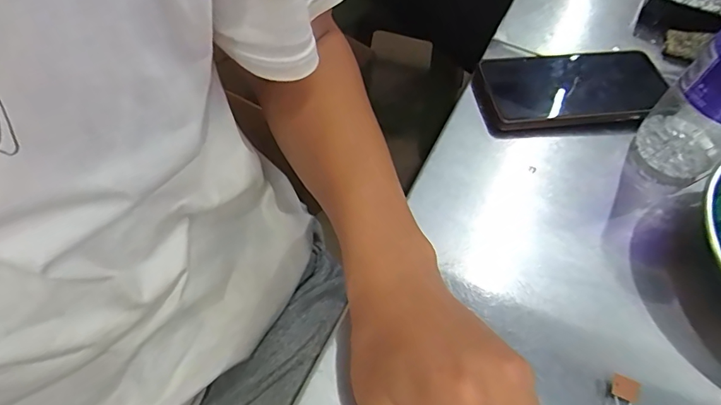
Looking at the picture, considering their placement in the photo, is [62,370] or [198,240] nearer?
[62,370]

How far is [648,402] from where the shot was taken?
1.183ft

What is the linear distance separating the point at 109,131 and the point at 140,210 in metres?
0.068

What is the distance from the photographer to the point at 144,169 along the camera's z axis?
9.47 inches

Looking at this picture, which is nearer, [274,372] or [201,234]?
[201,234]

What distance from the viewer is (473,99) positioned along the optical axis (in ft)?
1.304

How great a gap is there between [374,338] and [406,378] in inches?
1.32

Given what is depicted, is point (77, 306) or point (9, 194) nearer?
point (9, 194)

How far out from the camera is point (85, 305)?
26.5 centimetres

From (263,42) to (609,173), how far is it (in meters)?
0.279

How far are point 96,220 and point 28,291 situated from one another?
5.9cm

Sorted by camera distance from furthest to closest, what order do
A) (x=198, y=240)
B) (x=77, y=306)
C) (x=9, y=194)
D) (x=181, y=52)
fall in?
(x=198, y=240)
(x=77, y=306)
(x=181, y=52)
(x=9, y=194)

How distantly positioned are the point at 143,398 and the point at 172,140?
0.185 m

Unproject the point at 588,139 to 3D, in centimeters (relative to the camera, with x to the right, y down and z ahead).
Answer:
(19.1, -5.3, 37.6)

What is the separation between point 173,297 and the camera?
31.3cm

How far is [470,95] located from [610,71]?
12.9 cm

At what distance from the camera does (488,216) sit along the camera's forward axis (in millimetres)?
380

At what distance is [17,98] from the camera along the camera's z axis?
17.4 centimetres

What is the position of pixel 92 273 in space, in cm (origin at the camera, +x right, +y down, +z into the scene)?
(-14.9, 3.9, 25.6)

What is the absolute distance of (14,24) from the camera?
0.163 meters

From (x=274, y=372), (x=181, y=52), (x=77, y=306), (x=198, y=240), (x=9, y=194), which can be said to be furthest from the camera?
(x=274, y=372)

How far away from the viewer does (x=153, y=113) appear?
23.5 centimetres

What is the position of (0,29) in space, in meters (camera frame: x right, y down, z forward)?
(-0.127, -0.061, 0.162)
